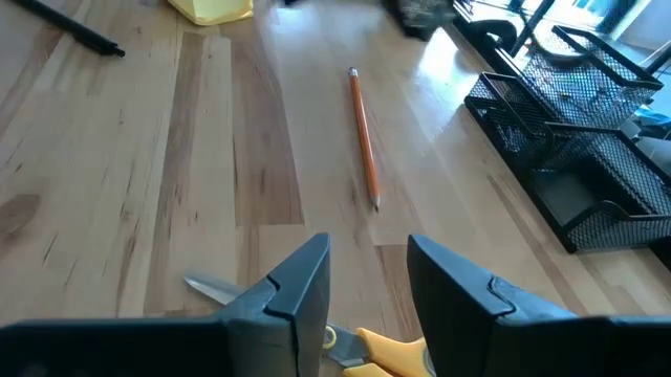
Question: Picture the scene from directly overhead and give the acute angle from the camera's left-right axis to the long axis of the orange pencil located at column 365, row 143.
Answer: ~86°

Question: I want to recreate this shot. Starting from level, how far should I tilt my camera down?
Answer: ~46°

